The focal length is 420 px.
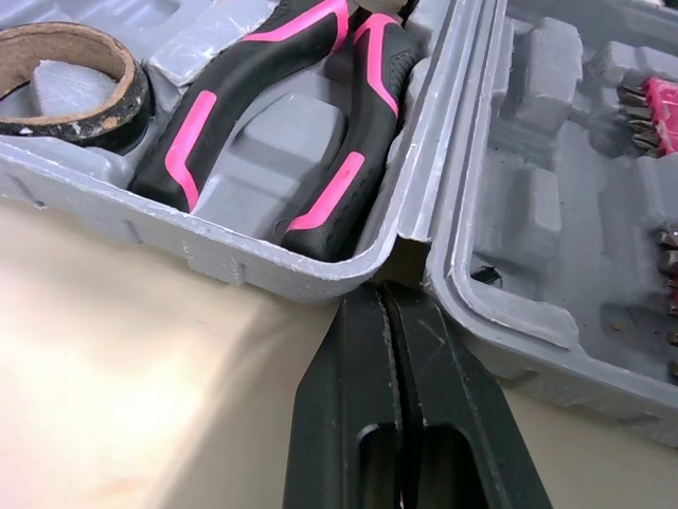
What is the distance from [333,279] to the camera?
7.5 cm

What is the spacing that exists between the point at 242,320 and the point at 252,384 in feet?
0.049

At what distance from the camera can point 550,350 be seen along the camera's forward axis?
76 mm

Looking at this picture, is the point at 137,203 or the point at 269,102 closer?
the point at 137,203

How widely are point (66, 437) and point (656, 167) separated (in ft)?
0.537

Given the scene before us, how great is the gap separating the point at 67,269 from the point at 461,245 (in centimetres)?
8.9

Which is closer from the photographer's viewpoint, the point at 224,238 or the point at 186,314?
the point at 224,238

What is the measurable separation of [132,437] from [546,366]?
81mm

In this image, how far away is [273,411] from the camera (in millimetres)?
87

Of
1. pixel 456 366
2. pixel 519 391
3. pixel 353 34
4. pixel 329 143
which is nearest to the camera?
pixel 456 366

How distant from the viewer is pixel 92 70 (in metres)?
0.105

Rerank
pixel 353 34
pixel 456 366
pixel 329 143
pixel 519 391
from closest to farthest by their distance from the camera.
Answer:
pixel 456 366 < pixel 519 391 < pixel 329 143 < pixel 353 34

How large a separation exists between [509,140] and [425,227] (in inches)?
2.67

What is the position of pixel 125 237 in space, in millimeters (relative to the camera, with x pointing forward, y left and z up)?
(89, 46, 4)

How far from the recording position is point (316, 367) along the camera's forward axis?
2.80 inches

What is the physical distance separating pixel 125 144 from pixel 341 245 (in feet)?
0.186

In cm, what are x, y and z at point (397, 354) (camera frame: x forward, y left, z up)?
(7.0, -0.9, -1.7)

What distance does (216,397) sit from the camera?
88mm

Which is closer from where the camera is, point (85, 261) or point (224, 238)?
point (224, 238)

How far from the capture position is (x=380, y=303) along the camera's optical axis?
8.5cm

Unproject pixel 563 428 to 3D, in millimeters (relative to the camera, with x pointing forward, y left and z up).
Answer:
(94, -50, -39)

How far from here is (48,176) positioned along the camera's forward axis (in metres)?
0.076

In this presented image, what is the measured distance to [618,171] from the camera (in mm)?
131
